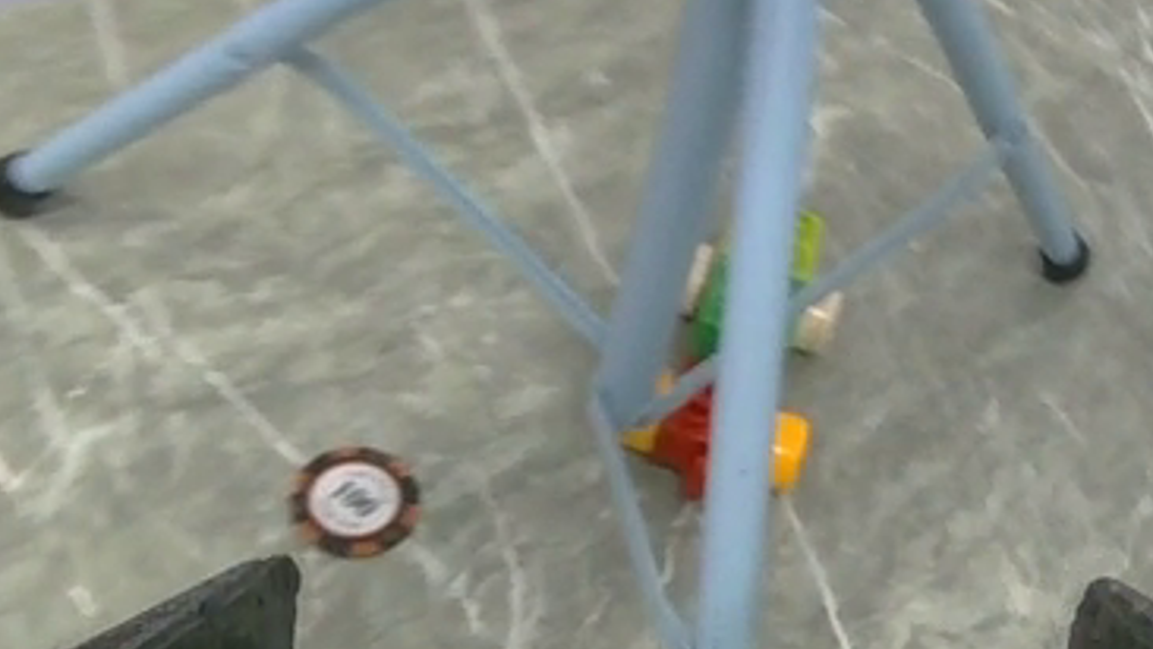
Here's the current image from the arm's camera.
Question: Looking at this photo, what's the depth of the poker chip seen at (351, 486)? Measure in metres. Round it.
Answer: About 0.43 metres

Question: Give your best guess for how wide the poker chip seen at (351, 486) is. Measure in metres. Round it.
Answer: About 0.04 metres

